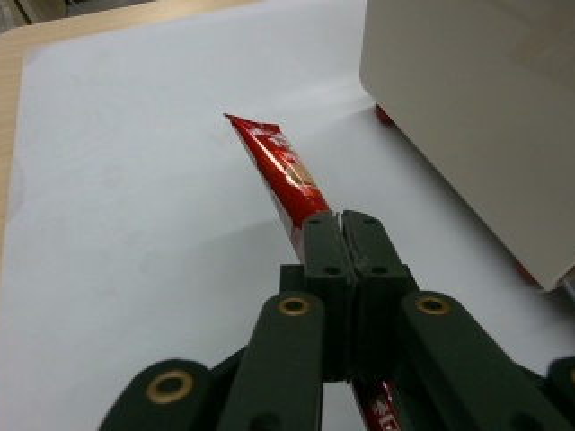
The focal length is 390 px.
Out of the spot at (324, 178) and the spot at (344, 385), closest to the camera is the spot at (344, 385).
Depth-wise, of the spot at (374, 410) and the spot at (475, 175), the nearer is the spot at (374, 410).
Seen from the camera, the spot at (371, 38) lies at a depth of 8in.
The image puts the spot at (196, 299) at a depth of 7in.
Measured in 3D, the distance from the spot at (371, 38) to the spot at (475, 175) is 4in.
